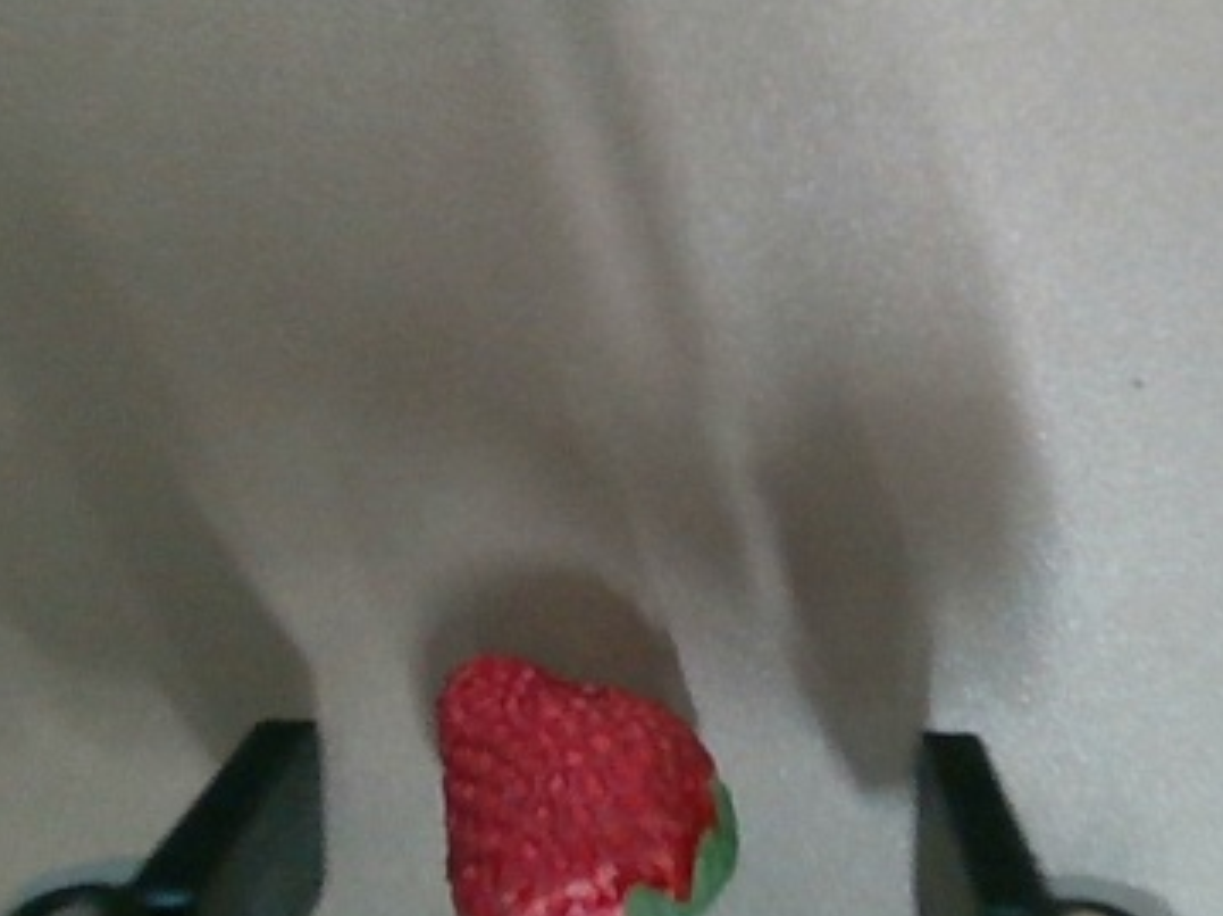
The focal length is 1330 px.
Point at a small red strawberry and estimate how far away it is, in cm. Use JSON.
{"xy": [580, 795], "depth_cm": 13.4}
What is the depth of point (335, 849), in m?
0.158
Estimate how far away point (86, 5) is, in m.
0.134
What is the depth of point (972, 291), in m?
0.145
